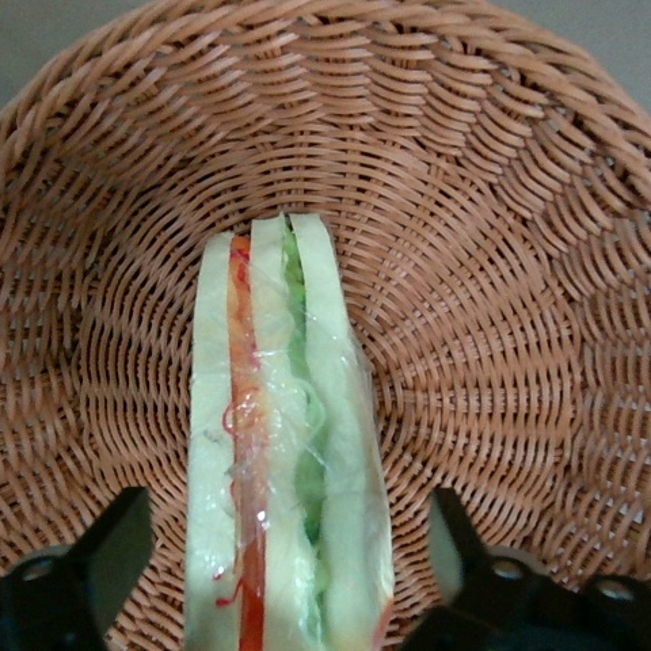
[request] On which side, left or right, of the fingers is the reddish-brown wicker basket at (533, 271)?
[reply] right
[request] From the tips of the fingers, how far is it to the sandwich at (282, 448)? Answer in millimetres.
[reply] around 33 mm
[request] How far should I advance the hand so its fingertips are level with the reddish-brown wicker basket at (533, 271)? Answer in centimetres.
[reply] around 5.2 cm
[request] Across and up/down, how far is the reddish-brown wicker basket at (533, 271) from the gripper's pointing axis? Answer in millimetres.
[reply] right: 90 mm and up: 68 mm
